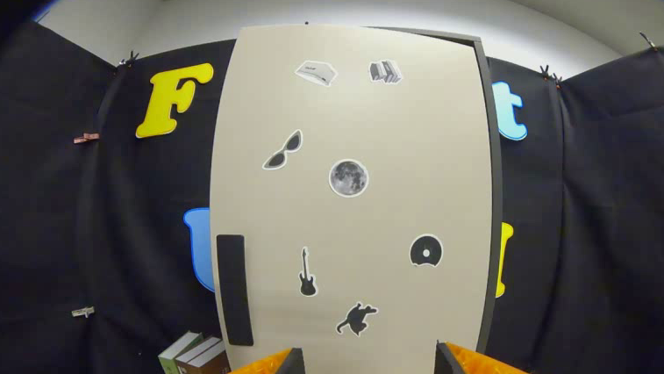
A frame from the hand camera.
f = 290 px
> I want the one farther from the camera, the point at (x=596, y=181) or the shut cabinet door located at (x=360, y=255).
the point at (x=596, y=181)
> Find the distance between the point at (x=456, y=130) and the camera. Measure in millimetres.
approximately 362 millimetres
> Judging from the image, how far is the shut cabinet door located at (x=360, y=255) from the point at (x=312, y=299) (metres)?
approximately 0.083 metres
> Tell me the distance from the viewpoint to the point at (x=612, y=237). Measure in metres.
approximately 0.695 metres
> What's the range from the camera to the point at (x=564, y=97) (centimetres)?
approximately 102.2 centimetres
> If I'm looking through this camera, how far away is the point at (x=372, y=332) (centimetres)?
approximately 31.1 centimetres
